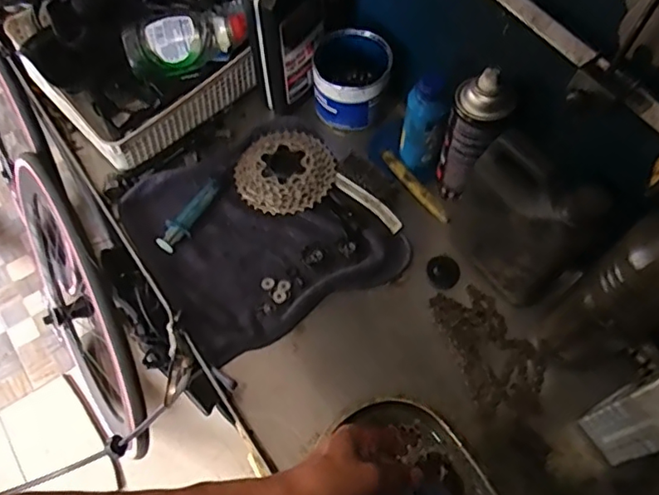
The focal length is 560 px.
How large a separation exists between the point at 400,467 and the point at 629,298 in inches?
9.53

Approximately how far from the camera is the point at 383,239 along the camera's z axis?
69.3 centimetres

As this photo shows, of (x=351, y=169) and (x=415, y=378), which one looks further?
(x=351, y=169)

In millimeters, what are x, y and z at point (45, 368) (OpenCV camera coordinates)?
(-723, 307, 1435)

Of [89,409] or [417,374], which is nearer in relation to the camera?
[417,374]

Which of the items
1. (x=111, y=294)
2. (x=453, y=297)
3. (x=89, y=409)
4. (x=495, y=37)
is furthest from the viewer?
(x=89, y=409)

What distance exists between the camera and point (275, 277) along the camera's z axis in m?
0.658

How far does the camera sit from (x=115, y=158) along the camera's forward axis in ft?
2.292

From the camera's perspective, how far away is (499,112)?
585 millimetres

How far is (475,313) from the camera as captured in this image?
0.643 meters

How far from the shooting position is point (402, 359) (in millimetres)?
623

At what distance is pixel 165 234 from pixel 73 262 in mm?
746

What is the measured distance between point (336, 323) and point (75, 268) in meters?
0.907

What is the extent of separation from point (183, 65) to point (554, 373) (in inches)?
23.02

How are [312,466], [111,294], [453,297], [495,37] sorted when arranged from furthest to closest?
[111,294] → [453,297] → [495,37] → [312,466]

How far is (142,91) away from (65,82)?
9.2 cm

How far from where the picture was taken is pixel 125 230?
699 mm

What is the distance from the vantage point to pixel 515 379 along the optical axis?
0.609m

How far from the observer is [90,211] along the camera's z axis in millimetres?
1771

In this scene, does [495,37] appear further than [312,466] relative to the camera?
Yes

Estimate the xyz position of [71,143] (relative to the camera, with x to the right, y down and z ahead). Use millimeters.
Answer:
(-345, -140, 756)

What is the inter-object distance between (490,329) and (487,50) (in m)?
0.299

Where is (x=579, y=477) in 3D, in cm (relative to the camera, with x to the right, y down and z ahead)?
(25.2, 23.1, 56.7)
